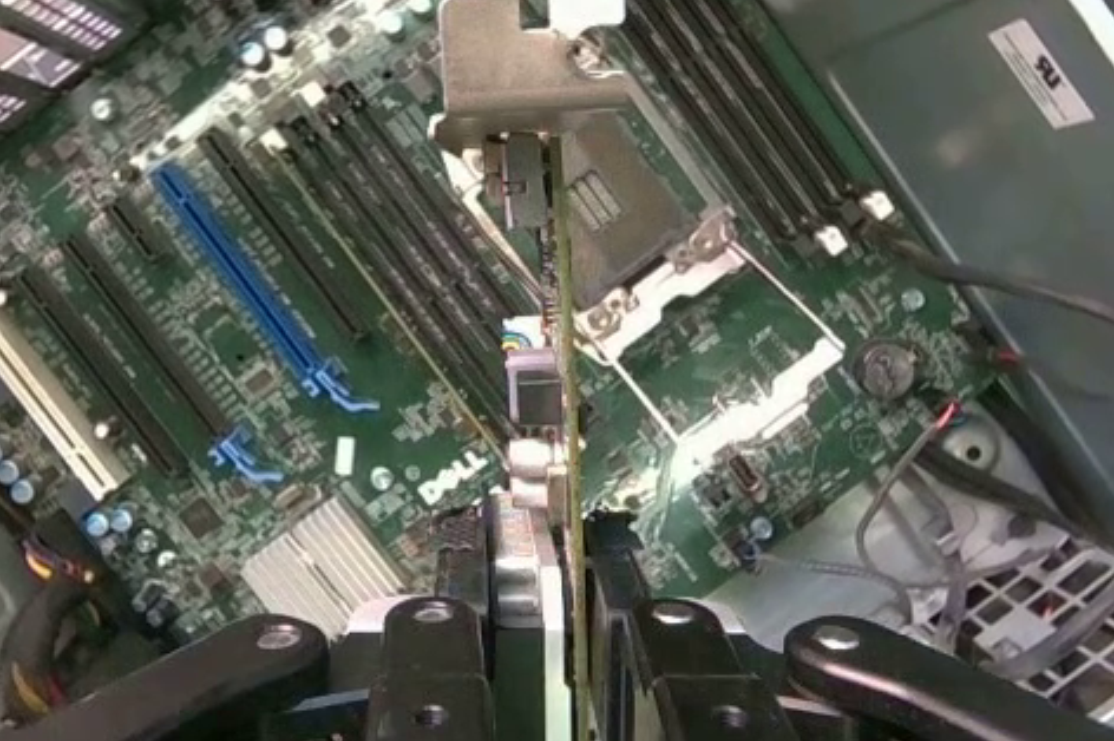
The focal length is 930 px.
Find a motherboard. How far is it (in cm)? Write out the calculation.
Location: (223, 298)
Endpoints: (87, 532), (765, 12)
Apparent size = √((765 - 87)² + (532 - 12)²) = 854 px
Actual size ≈ 30.6 cm
Depth = focal length × actual size / apparent size = 930 × 30.6 / 854 = 33.3 cm
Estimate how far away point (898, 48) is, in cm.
27.8
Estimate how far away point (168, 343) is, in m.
0.331
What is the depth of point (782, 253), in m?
0.335
